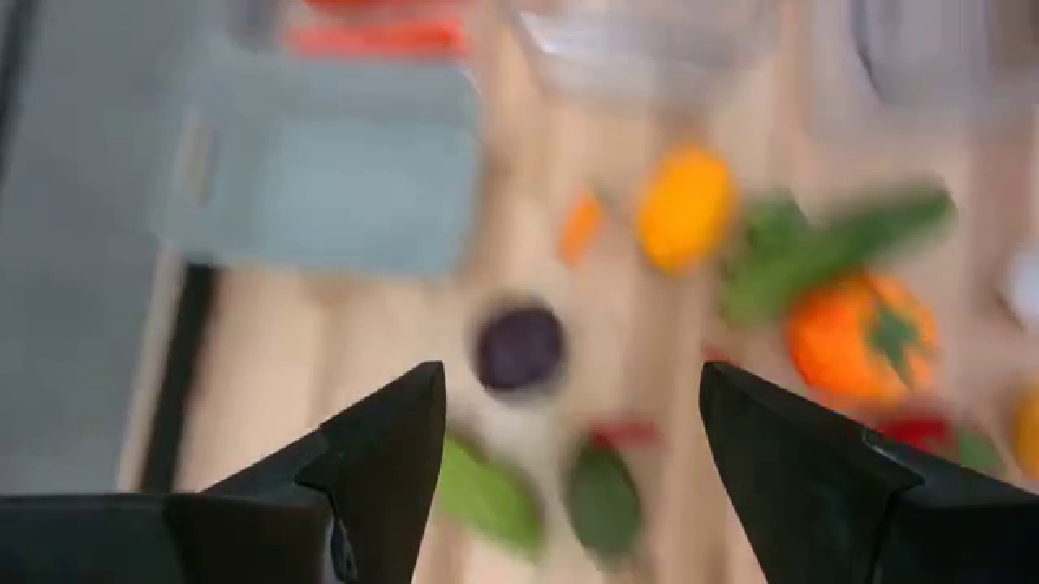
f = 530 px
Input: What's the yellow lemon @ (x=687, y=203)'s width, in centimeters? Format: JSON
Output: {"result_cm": 5.8}
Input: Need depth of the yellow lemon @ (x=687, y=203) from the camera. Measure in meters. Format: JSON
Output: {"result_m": 0.327}
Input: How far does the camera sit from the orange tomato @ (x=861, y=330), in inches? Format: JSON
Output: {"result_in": 11.7}
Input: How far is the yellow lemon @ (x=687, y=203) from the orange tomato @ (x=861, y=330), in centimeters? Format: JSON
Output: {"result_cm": 12.3}
